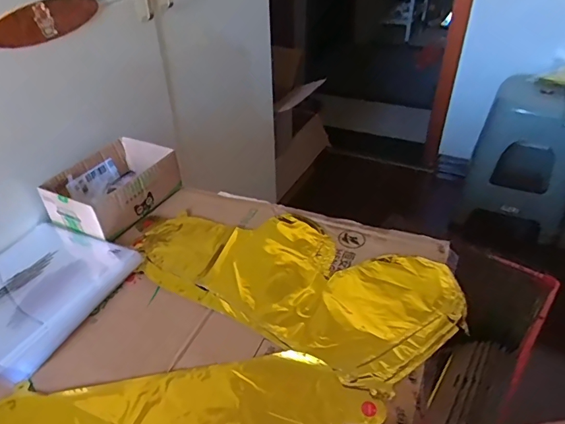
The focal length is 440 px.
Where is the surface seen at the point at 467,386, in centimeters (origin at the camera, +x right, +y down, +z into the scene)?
(32.4, 30.9, 78.4)

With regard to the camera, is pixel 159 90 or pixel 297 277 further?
pixel 159 90

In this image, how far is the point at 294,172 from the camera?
89.40 inches

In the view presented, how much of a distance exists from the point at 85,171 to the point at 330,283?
446 mm

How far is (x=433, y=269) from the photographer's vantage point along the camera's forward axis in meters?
0.587

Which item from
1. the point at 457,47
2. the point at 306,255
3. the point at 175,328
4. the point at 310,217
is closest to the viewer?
the point at 175,328

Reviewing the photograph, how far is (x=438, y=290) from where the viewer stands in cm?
56.0

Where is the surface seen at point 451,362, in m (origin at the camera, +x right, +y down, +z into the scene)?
(0.308, 0.276, 0.812)

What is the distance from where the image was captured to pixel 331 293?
1.806ft

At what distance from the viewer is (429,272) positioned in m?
0.581

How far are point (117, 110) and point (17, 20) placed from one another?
217mm

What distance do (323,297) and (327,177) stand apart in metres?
1.813

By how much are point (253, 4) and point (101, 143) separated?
2.517 feet

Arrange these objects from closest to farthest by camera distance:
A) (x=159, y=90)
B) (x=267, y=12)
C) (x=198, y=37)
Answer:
(x=159, y=90) → (x=267, y=12) → (x=198, y=37)

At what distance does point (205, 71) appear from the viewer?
1.530m

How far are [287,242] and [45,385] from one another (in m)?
0.345

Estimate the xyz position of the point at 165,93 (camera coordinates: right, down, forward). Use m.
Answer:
(-0.238, -0.238, 0.879)

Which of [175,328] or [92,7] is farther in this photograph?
[92,7]

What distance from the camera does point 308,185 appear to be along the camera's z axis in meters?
2.298

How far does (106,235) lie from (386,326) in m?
0.411

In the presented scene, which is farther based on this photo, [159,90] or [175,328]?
[159,90]

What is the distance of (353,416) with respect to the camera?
426mm

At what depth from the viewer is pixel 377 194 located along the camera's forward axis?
2290mm
